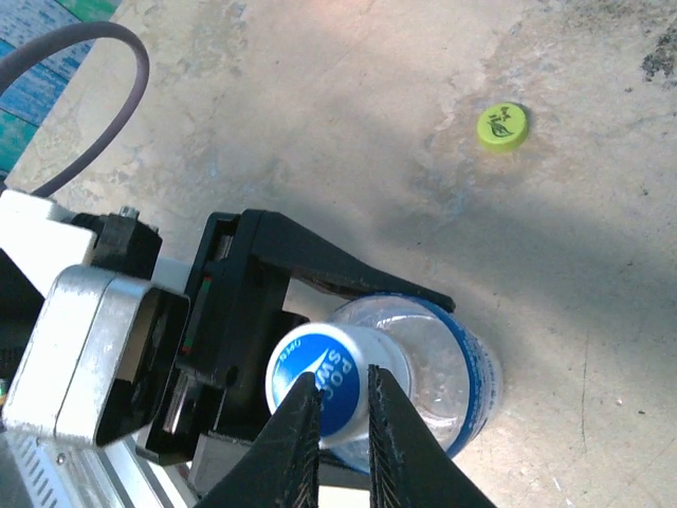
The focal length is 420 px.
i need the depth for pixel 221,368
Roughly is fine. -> About 15 centimetres from the camera.
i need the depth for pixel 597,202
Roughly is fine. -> About 23 centimetres from the camera.
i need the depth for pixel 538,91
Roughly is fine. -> About 26 centimetres from the camera.
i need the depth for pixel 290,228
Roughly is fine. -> About 16 centimetres from the camera.
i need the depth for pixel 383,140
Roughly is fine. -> About 31 centimetres from the camera.
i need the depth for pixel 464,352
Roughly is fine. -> About 13 centimetres from the camera.
